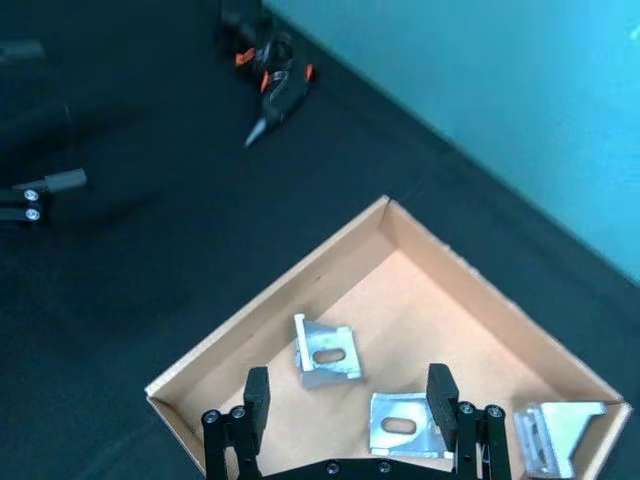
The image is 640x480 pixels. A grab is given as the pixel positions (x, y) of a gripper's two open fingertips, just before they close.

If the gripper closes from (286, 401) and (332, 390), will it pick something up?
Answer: No

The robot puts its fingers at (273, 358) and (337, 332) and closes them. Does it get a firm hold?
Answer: Yes

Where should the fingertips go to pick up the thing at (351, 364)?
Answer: [[269, 400], [355, 335]]

